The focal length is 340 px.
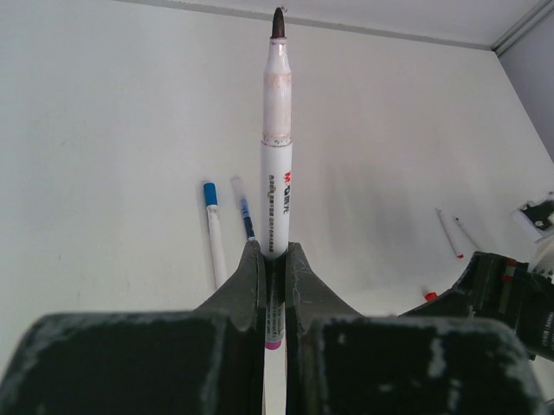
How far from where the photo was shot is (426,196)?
0.57m

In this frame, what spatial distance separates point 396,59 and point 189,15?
0.41 metres

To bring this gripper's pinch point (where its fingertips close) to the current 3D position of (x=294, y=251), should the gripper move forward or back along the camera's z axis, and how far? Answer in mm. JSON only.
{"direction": "back", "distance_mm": 22}

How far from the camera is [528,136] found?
2.403 feet

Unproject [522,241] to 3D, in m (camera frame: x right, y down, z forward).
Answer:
(0.437, 0.060, 0.600)

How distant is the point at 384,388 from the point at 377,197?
1.723ft

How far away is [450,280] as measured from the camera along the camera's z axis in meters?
0.52

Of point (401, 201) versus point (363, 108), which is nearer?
point (401, 201)

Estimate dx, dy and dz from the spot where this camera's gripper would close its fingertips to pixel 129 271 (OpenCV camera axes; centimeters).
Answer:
(-16.8, 5.3, 23.1)

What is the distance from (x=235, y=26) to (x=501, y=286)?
0.55 metres

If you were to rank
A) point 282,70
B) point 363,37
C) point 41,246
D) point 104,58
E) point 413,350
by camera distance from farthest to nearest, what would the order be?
point 363,37
point 104,58
point 41,246
point 282,70
point 413,350

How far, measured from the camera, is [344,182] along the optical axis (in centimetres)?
52.4

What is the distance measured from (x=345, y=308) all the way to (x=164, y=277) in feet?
1.14

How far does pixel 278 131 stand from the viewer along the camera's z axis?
0.10 m

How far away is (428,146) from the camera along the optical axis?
61.7 centimetres

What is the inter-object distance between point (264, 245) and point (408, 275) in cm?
43.3

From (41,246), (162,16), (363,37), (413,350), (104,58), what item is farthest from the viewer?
(363,37)

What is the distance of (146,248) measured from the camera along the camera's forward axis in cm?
39.5

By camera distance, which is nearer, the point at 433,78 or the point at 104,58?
the point at 104,58

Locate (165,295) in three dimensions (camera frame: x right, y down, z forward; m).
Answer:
(-0.130, 0.099, 0.383)

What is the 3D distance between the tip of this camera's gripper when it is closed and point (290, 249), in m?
0.02

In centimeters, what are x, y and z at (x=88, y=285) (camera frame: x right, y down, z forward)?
(-20.7, 8.4, 36.2)

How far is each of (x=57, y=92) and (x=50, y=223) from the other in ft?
0.60

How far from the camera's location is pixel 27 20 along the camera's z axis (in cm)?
46.0

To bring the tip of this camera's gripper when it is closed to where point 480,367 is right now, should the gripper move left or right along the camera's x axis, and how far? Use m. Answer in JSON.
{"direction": "right", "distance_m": 0.021}

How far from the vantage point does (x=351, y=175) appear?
1.748 feet

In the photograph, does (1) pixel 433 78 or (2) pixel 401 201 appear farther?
(1) pixel 433 78
